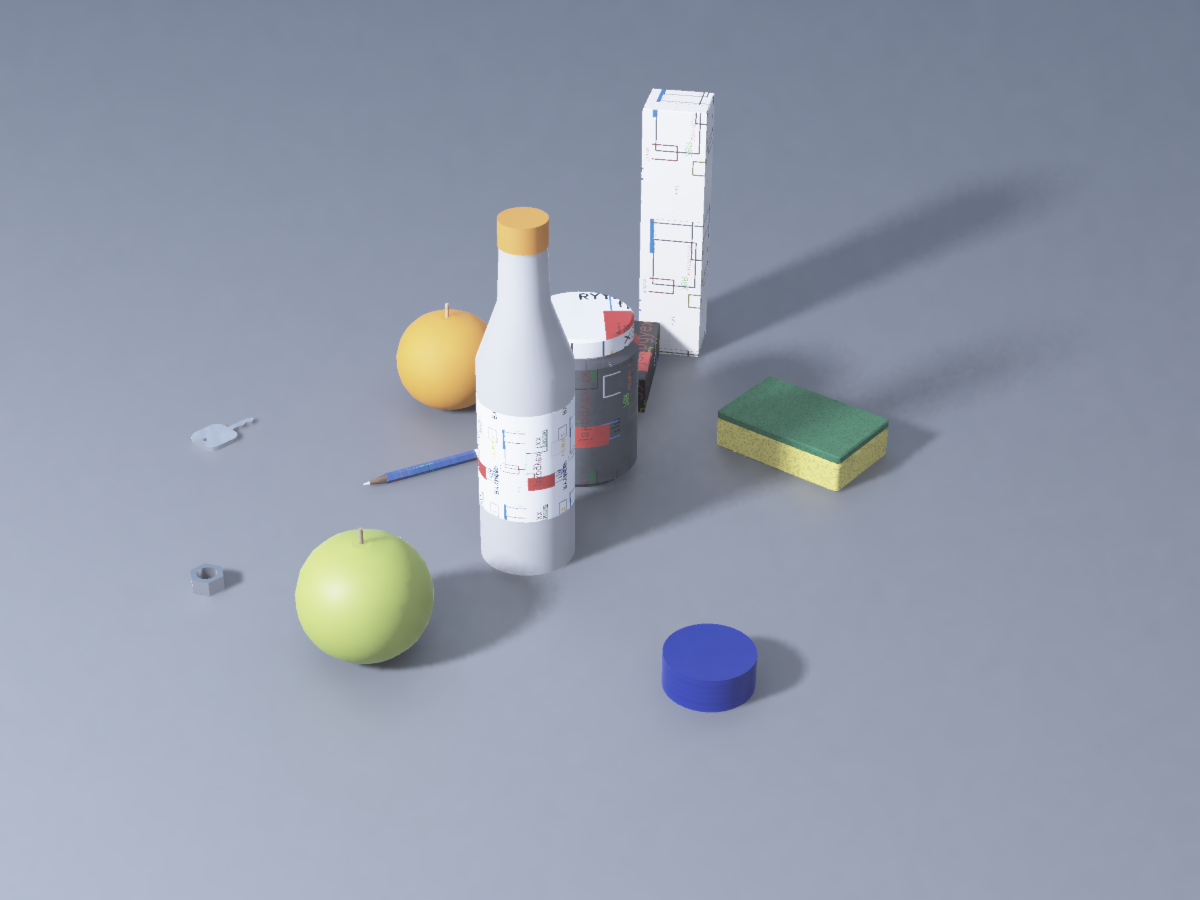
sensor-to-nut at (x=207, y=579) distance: 4.0 ft.
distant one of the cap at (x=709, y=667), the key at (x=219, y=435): The key.
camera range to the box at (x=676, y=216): 4.7 ft.
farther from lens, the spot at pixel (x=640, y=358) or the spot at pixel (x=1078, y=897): The spot at pixel (x=640, y=358).
